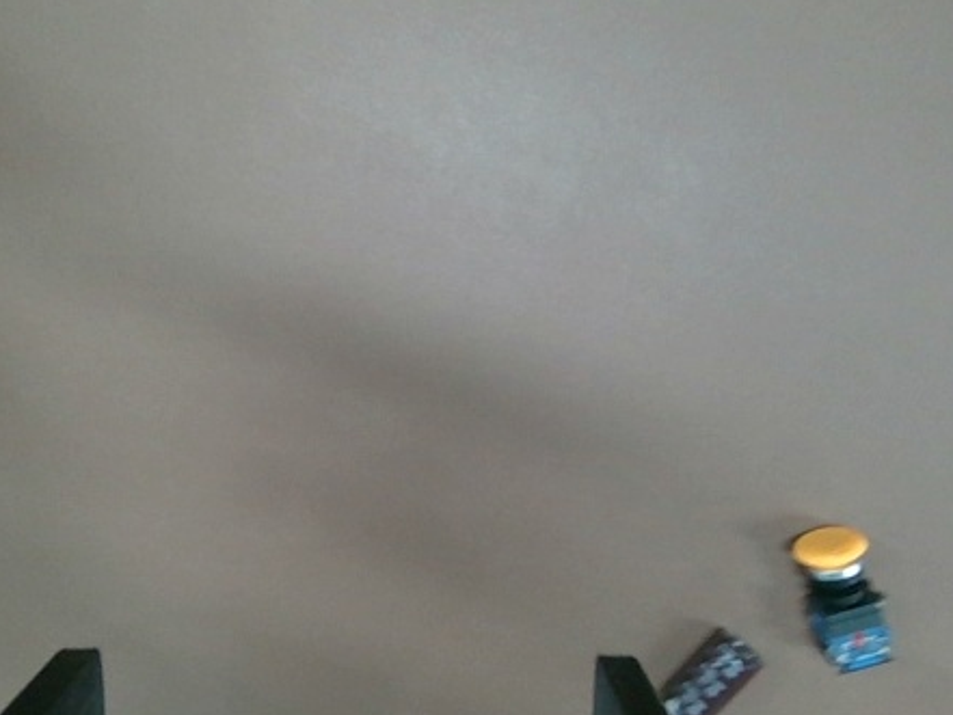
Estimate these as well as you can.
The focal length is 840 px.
Q: How far forward along the gripper's pointing direction does the small dark chip @ (720, 666) sit relative to the gripper's fingertips? (in cm) A rough figure will do.
A: 32 cm
Q: My fingers vs the small dark chip @ (720, 666): how far apart, left to right? (in cm) A rough figure will do.
A: 20 cm right
